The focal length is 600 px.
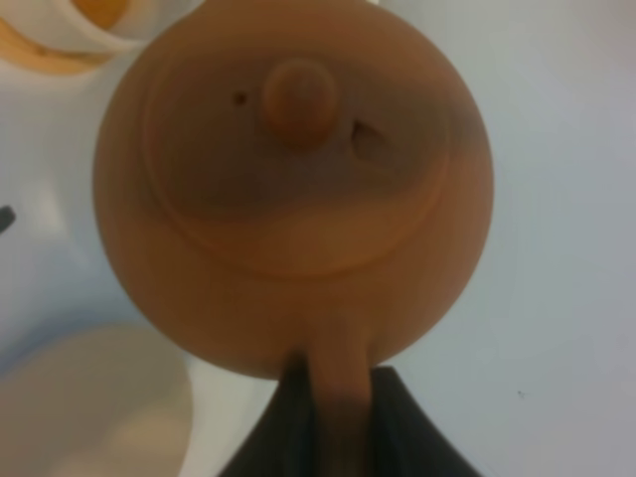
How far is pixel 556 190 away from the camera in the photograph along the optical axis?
0.35 m

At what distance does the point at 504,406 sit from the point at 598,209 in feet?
0.41

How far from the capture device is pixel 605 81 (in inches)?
13.73

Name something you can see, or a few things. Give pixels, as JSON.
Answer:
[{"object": "teapot", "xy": [299, 179]}]

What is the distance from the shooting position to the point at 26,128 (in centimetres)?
19.8

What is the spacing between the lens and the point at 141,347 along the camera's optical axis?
0.808ft

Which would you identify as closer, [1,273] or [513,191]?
[1,273]

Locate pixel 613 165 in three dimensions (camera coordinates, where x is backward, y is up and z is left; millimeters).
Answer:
(-349, 42, -167)

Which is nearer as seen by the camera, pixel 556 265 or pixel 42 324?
pixel 42 324

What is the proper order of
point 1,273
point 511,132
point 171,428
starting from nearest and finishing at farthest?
point 1,273 → point 171,428 → point 511,132

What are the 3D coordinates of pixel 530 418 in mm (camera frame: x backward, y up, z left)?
(-347, -102, -119)

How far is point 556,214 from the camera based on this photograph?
347mm

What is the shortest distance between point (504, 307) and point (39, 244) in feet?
0.81

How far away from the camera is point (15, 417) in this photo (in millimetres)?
199

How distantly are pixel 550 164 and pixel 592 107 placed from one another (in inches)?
1.60

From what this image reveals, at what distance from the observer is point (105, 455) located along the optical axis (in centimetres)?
23.5

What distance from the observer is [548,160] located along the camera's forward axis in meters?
0.35
